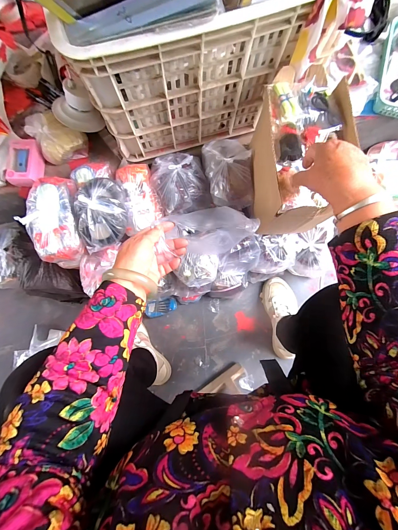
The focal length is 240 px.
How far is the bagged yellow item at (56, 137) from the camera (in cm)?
60.8
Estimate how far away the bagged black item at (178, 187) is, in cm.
60.4
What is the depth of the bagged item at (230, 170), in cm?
59.6
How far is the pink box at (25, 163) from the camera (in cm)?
61.1
